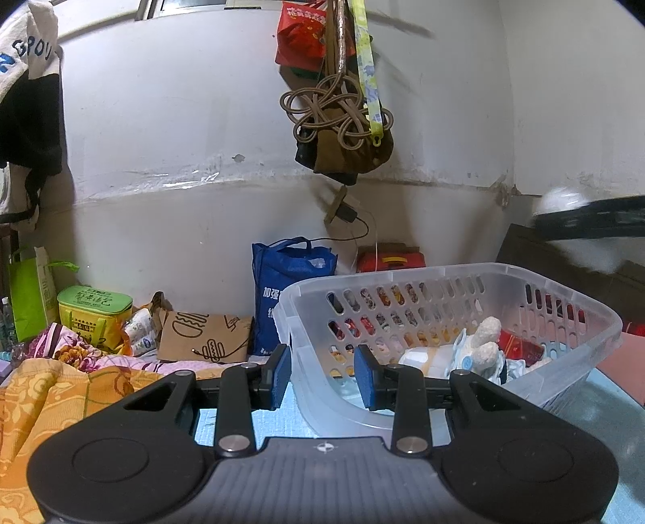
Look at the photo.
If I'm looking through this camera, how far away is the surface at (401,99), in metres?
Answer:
It's roughly 0.940 metres from the lens.
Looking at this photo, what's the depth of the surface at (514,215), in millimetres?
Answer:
Roughly 1171 millimetres from the viewpoint.
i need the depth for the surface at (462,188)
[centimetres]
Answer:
The surface at (462,188) sits about 111.0 centimetres away.
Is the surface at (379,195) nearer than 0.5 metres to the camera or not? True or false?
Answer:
false
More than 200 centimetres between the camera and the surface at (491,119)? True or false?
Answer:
false
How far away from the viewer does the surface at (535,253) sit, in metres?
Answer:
Somewhere near 1.022 metres.
